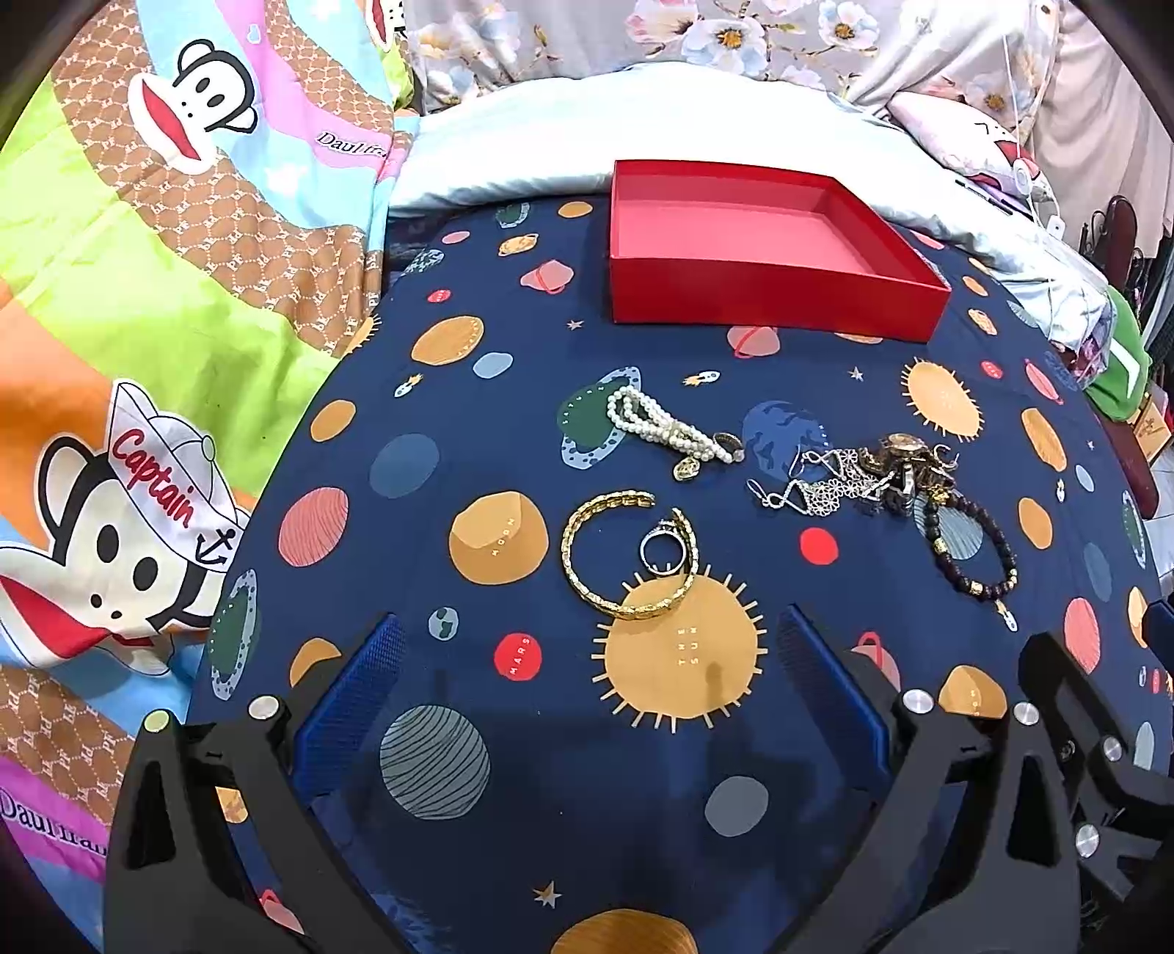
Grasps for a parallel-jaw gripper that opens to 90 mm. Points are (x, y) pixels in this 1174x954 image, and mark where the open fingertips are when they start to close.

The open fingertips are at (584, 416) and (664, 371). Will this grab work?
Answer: No

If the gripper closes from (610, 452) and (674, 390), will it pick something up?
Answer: Yes

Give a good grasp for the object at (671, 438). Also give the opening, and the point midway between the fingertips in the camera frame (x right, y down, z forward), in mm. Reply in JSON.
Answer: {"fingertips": [[632, 473], [710, 409]], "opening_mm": 58, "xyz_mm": [43, -19, 220]}

